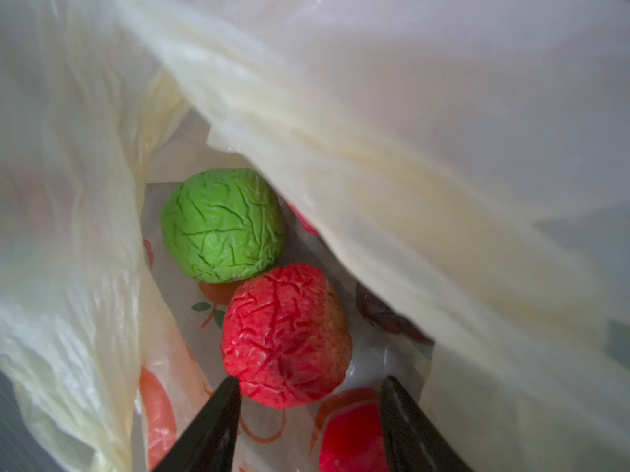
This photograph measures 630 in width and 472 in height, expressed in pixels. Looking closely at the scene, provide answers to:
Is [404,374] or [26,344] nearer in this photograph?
[26,344]

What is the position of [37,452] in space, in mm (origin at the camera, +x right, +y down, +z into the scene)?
(-213, 156, 204)

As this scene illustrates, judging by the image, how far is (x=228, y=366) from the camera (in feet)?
0.370

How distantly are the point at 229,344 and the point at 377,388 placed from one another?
8.7 centimetres

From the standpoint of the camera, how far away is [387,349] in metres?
0.149

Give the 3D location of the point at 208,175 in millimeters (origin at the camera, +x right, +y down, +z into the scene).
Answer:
(-50, -27, 127)

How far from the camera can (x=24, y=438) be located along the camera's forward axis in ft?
0.686

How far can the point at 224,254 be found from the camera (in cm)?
12.2

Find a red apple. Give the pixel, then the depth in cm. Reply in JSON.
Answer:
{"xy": [286, 334], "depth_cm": 10.8}

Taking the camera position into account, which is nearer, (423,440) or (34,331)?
(423,440)

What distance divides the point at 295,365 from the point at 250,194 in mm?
73

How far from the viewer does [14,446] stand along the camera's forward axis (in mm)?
209

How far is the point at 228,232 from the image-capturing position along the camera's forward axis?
121mm

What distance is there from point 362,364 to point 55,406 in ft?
0.427

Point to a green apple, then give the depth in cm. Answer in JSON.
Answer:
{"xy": [222, 230], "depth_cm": 12.1}

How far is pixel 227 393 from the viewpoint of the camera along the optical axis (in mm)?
82

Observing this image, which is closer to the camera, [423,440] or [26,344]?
[423,440]

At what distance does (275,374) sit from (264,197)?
0.074 m

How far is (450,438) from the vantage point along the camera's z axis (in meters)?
0.137
